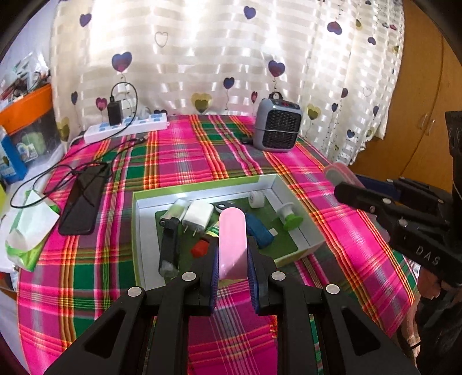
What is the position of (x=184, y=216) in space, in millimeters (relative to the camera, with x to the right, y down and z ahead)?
(-61, 27, 227)

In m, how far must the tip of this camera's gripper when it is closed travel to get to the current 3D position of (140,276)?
0.12

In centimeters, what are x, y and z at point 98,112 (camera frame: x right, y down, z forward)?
(-42.6, -27.1, 40.8)

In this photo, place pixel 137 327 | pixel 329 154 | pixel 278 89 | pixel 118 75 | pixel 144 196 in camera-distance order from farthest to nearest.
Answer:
pixel 329 154 > pixel 278 89 > pixel 118 75 > pixel 144 196 > pixel 137 327

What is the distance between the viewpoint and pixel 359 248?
0.25 meters

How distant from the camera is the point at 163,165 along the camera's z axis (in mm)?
328

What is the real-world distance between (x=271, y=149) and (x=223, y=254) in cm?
35.7

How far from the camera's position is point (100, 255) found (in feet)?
0.60

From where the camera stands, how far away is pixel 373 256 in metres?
0.24

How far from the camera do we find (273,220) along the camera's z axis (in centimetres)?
27.2

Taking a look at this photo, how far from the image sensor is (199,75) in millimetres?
450

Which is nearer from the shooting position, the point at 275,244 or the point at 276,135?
the point at 275,244

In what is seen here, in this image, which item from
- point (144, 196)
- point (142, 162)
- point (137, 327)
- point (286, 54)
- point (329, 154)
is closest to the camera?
point (137, 327)

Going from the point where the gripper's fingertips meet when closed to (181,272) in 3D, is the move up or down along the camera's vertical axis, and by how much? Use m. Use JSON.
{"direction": "down", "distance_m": 0.056}

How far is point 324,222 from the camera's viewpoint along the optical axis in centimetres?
28.6

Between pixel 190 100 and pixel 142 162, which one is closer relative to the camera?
pixel 142 162

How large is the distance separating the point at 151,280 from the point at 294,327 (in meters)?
0.18

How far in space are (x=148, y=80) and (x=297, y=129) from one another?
0.44 metres

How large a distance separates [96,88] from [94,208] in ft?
1.36

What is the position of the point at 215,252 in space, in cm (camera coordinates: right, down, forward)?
(-0.9, 3.4, 10.2)

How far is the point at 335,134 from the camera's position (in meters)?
0.84

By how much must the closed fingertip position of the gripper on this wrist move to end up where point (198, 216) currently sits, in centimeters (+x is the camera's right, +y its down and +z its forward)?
(-4.1, -0.7, 10.0)

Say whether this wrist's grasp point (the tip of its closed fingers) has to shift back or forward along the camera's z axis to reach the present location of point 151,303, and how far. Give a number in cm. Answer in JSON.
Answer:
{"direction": "back", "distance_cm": 6.9}

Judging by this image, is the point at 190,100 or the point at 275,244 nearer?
the point at 275,244

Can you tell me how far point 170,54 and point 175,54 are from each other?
14mm

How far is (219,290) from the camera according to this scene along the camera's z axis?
0.18 metres

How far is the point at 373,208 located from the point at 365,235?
25.4 cm
